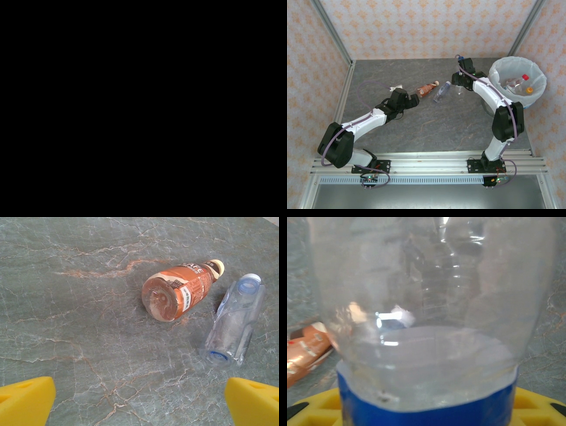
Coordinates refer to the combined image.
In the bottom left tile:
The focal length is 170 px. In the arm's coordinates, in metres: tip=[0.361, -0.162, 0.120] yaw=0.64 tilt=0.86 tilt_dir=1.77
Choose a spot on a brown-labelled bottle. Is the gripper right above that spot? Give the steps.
Brown-labelled bottle: pixel (179, 295)
Spot straight below the gripper: (96, 380)
Gap right in the picture ≈ 0.068 m
Gap up in the picture ≈ 0.086 m
Picture right, in the arm's axes = (cos(yaw), sin(yaw)) = (cos(0.64), sin(0.64)) = (0.802, 0.597)
Picture up, in the arm's axes = (-sin(yaw), cos(yaw)) = (-0.597, 0.802)
Move = gap right × picture right + gap up × picture up = 0.068 × (0.802, 0.597) + 0.086 × (-0.597, 0.802) = (0.003, 0.110) m
New position = tip + move = (0.361, -0.162) + (0.003, 0.110) = (0.364, -0.052) m
Length of the move = √(0.003² + 0.110²) = 0.110 m
Lined up (within 0.02 m)? 0.110 ≥ 0.02, so no
